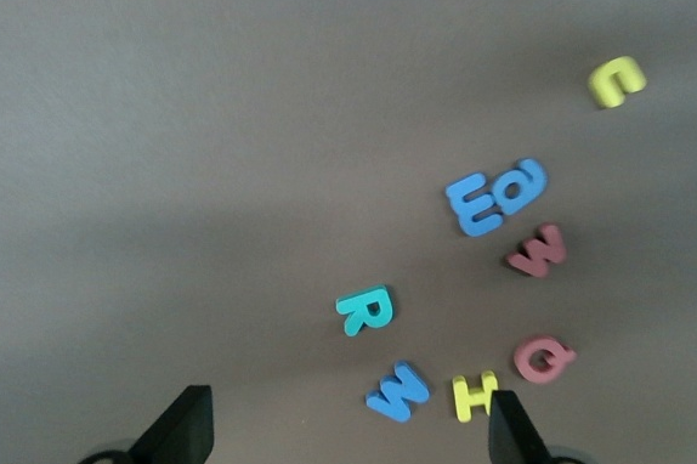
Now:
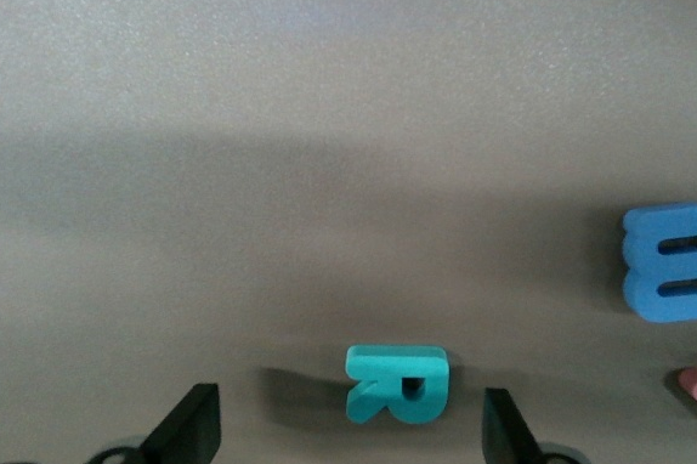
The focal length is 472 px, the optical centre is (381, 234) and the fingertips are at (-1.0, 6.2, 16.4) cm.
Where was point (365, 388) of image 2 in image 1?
[351, 317]
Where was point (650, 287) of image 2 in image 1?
[468, 220]
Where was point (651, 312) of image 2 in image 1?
[473, 232]
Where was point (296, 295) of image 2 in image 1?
[299, 282]
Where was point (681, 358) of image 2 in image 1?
[503, 249]
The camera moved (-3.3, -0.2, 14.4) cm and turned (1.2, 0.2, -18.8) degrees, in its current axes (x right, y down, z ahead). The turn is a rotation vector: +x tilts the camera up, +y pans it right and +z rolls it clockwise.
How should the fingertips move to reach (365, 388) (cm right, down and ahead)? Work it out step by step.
Same point in image 1: (351, 317)
Lens distortion: small
Corrected for the turn = (351, 317) rotated by (-1.2, -0.2, 18.8) degrees = (322, 313)
Parallax in y = 313 - 388 = -75 px
Pixels from centre = 313 - 234 = 79 px
Depth = (focal length · move down - pixels from centre · move ahead) / parallax = (472 · (-0.2) - 79 · 14.4) / (-75) = (-94.4 - 1137.6) / (-75) = -1232 / (-75) = 16.4 cm
Right of the camera = (x - centre x) · depth / focal length = (365 - 381) · 16.4 / 472 = -0.6 cm
Down from the camera = (y - centre y) · depth / focal length = (388 - 234) · 16.4 / 472 = 5.4 cm
From the fingertips = (right, down, depth) - fingertips = (-0.6, 5.4, 16.4) - (-1.0, 6.2, 16.4) = (0.4, -0.8, 0.0) cm
Between the fingers? yes
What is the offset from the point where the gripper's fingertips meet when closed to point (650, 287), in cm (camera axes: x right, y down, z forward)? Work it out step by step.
Same point in image 1: (468, 220)
Lens distortion: small
Corrected for the turn = (468, 220) rotated by (-1.2, -0.2, 18.8) degrees = (465, 258)
Parallax in x = 465 - 650 = -185 px
Pixels from centre = 465 - 381 = 84 px
Depth = (focal length · move right - pixels from centre · move ahead) / parallax = (472 · (-3.3) - 84 · 14.4) / (-185) = (-1557.6 - 1209.6) / (-185) = -2767.2 / (-185) = 15.0 cm
Right of the camera = (x - centre x) · depth / focal length = (650 - 381) · 15.0 / 472 = 8.5 cm
Down from the camera = (y - centre y) · depth / focal length = (287 - 234) · 15.0 / 472 = 1.7 cm
From the fingertips = (right, down, depth) - fingertips = (8.5, 1.7, 15.0) - (-1.0, 6.2, 16.4) = (9.5, -4.5, -1.4) cm
Between the fingers? no
